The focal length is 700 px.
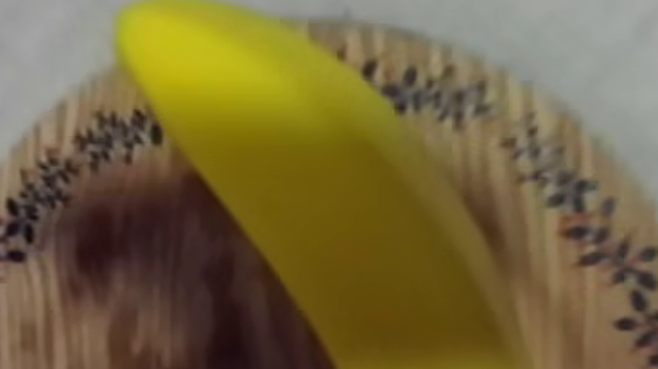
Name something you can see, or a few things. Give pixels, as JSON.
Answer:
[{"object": "yellow banana", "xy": [330, 237]}]

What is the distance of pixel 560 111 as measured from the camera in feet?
0.786

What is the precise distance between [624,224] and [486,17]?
0.093 m

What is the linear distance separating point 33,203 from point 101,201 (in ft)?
0.103

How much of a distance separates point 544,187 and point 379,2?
0.301 ft

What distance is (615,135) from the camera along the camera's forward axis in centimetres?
24.5

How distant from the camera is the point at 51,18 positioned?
0.873ft

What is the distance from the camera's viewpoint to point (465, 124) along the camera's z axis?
0.244m

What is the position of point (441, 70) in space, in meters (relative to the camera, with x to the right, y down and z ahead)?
(0.040, -0.041, 0.245)

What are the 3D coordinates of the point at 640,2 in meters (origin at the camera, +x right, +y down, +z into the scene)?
(0.120, -0.072, 0.244)

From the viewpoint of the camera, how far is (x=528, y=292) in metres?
0.242

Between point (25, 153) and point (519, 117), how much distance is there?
0.629ft

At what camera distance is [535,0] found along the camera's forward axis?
9.77 inches

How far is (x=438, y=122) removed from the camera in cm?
24.5

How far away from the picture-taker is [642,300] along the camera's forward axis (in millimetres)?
236
